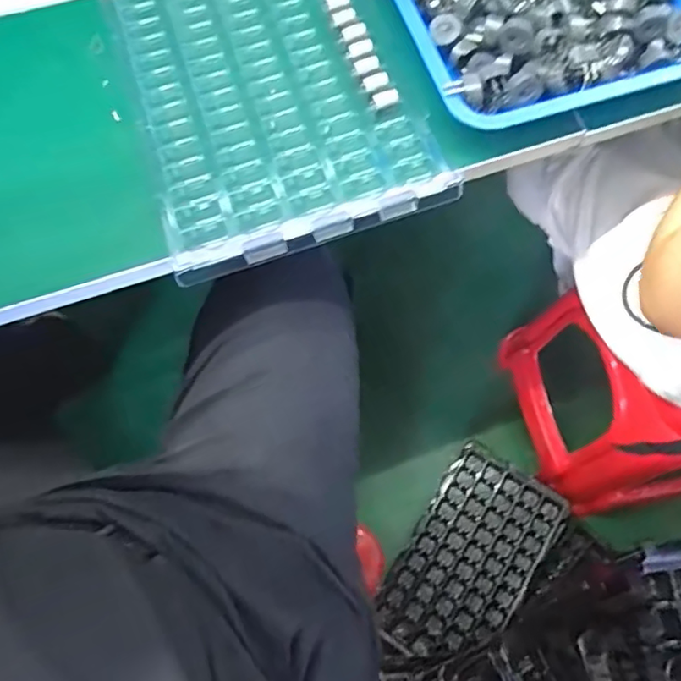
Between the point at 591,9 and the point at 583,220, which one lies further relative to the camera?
the point at 583,220

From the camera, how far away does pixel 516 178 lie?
2.457 feet

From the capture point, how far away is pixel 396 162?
469mm

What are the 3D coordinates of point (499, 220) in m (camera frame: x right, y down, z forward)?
(0.323, -0.243, 1.118)

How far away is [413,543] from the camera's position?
1.049 metres

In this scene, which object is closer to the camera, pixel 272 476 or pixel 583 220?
pixel 272 476

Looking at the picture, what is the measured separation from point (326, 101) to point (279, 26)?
0.092 metres

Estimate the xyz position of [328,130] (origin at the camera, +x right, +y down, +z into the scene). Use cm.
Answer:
(-0.8, -18.1, 48.6)

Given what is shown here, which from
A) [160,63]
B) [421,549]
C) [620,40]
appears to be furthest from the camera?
[421,549]

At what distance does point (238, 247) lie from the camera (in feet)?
1.489

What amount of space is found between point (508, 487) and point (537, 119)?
2.452 feet

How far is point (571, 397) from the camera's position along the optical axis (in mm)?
1156

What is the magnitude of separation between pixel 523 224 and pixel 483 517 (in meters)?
0.567

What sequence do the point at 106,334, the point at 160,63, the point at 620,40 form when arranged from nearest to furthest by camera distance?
the point at 620,40
the point at 160,63
the point at 106,334

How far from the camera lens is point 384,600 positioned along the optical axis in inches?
40.51

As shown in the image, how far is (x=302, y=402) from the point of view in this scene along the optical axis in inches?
21.46

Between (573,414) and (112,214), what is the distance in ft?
3.199

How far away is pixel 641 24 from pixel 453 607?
0.905 metres

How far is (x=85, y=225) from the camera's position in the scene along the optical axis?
20.14 inches

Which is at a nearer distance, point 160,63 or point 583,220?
point 160,63

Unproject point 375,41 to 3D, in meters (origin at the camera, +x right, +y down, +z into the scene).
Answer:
(0.033, -0.272, 0.505)

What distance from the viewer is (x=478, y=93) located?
0.463 metres

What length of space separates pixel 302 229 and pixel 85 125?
0.234m
